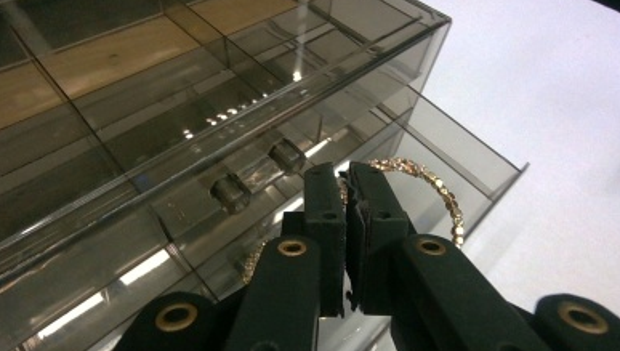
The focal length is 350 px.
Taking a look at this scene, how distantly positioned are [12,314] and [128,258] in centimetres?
3.0

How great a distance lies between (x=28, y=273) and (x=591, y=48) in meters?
0.46

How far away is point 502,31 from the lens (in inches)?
13.95

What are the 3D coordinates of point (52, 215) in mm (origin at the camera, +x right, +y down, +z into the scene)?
(-67, 10, 90)

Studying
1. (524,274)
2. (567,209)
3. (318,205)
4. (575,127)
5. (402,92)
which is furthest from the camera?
(575,127)

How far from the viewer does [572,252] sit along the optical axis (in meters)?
0.21

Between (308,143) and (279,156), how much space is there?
21mm

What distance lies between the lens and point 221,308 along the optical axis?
6.1 centimetres

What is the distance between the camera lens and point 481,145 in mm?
260

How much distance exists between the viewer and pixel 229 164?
114 millimetres

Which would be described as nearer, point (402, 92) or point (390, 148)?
point (402, 92)

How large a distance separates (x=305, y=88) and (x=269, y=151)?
0.03 m

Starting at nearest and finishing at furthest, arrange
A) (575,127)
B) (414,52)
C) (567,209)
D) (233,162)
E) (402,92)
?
(233,162), (414,52), (402,92), (567,209), (575,127)

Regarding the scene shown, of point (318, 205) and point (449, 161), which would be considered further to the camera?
point (449, 161)

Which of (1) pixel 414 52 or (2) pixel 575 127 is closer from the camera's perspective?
(1) pixel 414 52

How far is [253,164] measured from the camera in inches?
4.87

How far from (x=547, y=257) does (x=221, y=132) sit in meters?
0.21

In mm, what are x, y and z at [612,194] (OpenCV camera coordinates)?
(213, 14, 244)

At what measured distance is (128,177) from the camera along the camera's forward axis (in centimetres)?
9.8

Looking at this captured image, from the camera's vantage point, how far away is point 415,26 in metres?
0.16

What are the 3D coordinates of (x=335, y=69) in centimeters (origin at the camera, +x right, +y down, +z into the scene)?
(1.0, -4.0, 13.4)

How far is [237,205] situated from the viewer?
0.385ft

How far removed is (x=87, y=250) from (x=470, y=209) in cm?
21.2
